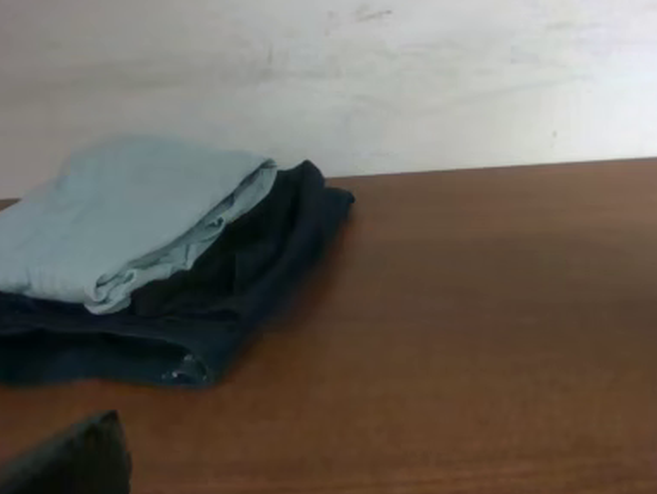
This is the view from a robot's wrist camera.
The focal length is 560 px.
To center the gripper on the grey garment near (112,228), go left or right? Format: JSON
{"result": "left"}
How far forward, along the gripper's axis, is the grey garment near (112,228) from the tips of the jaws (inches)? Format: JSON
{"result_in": 11.9}
